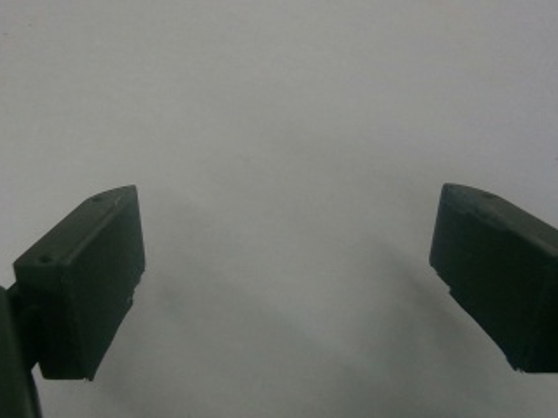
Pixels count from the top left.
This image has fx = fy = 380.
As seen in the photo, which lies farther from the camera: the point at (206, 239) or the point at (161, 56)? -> the point at (161, 56)
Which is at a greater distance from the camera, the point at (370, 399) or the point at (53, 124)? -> the point at (53, 124)
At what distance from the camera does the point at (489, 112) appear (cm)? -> 16.2 cm
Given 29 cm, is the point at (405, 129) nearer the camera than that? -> yes
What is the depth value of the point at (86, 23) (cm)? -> 16.7 cm
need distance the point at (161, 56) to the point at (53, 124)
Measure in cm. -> 5.3 cm
